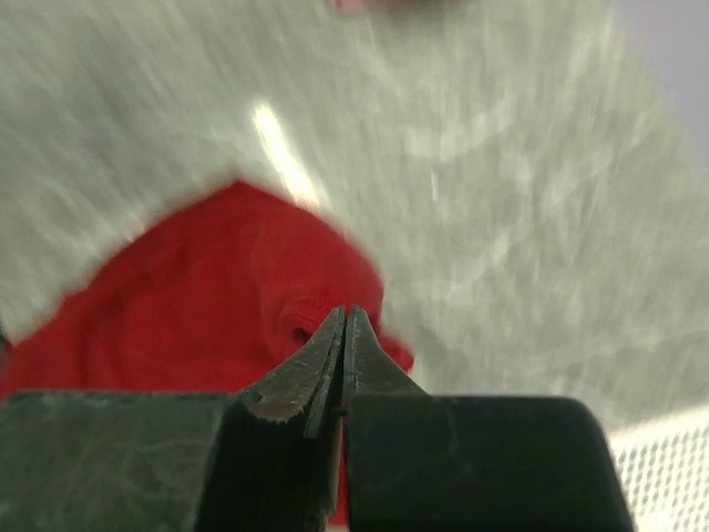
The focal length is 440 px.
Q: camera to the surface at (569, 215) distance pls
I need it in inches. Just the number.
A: 17.8
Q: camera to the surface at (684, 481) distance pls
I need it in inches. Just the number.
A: 17.0
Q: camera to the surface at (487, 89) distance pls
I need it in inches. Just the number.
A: 18.1
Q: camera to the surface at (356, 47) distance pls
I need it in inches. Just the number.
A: 17.7
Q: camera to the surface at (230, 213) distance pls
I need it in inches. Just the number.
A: 16.1
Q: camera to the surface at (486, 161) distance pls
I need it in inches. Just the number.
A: 17.7
